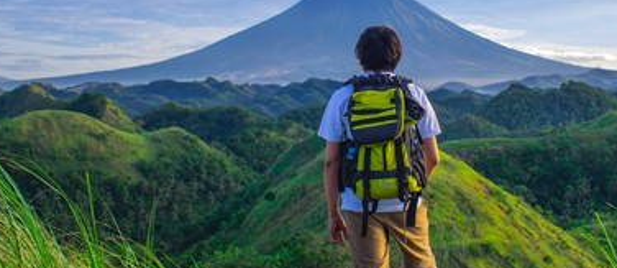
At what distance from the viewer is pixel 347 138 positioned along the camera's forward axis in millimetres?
3656

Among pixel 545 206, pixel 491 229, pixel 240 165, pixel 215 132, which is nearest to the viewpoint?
pixel 491 229

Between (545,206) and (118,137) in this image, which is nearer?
(545,206)

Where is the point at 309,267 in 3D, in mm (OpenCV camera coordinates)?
(33, 2707, 15398)

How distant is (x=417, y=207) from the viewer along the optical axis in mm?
3712

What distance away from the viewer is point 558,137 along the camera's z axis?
125ft

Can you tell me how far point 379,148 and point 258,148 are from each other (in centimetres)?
5311

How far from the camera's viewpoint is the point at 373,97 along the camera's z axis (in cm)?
353

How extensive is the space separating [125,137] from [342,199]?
148 ft

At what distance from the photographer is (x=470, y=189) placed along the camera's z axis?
76.4 feet

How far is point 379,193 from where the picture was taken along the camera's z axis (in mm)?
3562

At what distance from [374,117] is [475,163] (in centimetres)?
3307

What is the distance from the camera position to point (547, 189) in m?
35.0

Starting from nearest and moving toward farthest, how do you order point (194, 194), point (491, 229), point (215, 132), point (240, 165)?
point (491, 229) → point (194, 194) → point (240, 165) → point (215, 132)

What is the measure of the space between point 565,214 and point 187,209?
64.4ft

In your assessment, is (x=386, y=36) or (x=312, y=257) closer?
(x=386, y=36)

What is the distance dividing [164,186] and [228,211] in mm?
9465

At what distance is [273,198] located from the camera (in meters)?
27.5

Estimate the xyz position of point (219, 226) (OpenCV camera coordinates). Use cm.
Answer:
(-384, 398, 3297)

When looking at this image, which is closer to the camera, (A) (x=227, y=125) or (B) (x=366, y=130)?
(B) (x=366, y=130)

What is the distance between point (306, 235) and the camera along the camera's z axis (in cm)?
1875

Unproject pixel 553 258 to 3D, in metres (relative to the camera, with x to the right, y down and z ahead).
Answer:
(7.26, 3.69, 21.93)

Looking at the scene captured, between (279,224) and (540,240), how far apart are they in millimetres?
8182
